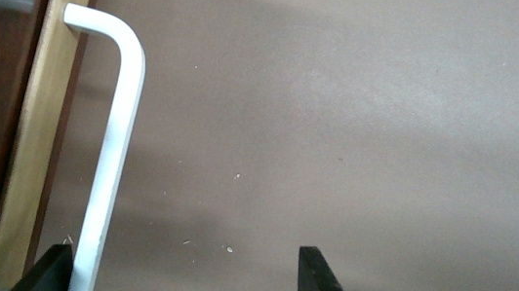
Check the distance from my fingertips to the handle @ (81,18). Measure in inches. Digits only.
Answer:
4.4
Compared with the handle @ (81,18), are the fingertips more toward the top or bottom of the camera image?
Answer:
bottom
